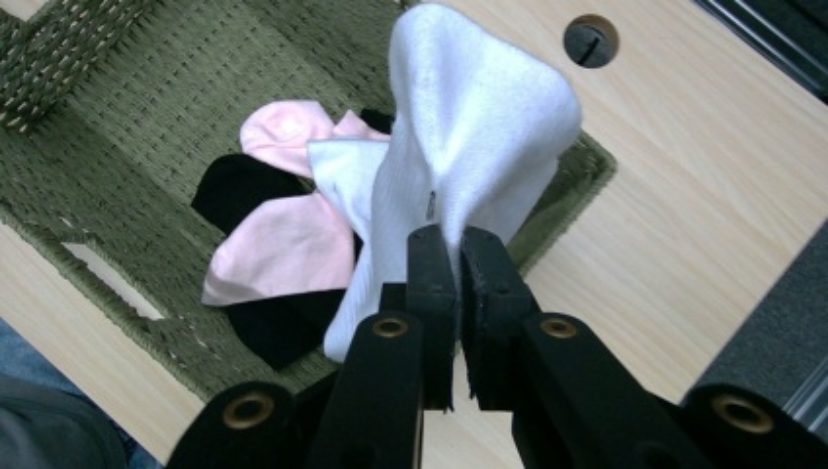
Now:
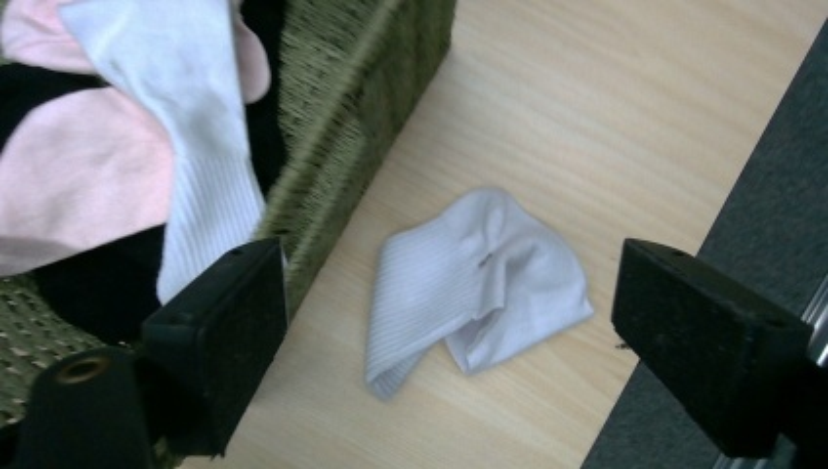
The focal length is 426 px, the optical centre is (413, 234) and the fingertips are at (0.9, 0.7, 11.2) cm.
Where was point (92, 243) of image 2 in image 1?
[275, 293]
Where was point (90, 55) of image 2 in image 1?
[315, 174]
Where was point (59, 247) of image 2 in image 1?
[253, 292]
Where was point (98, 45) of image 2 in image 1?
[324, 171]
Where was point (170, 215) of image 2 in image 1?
[350, 294]
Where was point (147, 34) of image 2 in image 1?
[360, 172]
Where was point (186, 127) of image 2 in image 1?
[373, 241]
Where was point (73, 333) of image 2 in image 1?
[252, 356]
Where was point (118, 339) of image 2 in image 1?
[281, 365]
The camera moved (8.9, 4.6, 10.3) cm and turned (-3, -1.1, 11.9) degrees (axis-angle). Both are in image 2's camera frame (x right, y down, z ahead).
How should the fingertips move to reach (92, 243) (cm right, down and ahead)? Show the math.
In image 1: (275, 293)
Lens distortion: small
Corrected for the turn = (275, 293) rotated by (3, 1.1, -11.9) degrees = (298, 296)
Parallax in x = 298 - 92 = 206 px
Pixels from centre = 298 - 413 = -115 px
Depth = (focal length * move right - pixels from centre * move ahead) / parallax = (426 * 8.9 - (-115) * 10.3) / 206 = (3791.4 - (-1184.5)) / 206 = 4975.9 / 206 = 24.2 cm
Right of the camera = (x - centre x) * depth / focal length = (92 - 413) * 24.2 / 426 = -18.2 cm
Down from the camera = (y - centre y) * depth / focal length = (243 - 234) * 24.2 / 426 = 0.5 cm
From the fingertips = (right, down, depth) - fingertips = (-18.2, 0.5, 24.2) - (0.9, 0.7, 11.2) = (-19.1, -0.2, 13.0) cm
If I closed now, would that point be between the fingertips? no
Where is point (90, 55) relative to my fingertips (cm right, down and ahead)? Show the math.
In image 1: (315, 174)
Lens distortion: small
Corrected for the turn = (315, 174) rotated by (3, 1.1, -11.9) degrees = (310, 172)
Parallax in x = 310 - 90 = 220 px
Pixels from centre = 310 - 413 = -103 px
Depth = (focal length * move right - pixels from centre * move ahead) / parallax = (426 * 8.9 - (-103) * 10.3) / 220 = (3791.4 - (-1060.9)) / 220 = 4852.3 / 220 = 22.1 cm
Right of the camera = (x - centre x) * depth / focal length = (90 - 413) * 22.1 / 426 = -16.8 cm
Down from the camera = (y - centre y) * depth / focal length = (55 - 234) * 22.1 / 426 = -9.3 cm
From the fingertips = (right, down, depth) - fingertips = (-16.8, -9.3, 22.1) - (0.9, 0.7, 11.2) = (-17.7, -10.0, 10.9) cm
If I closed now, would that point be between the fingertips? no
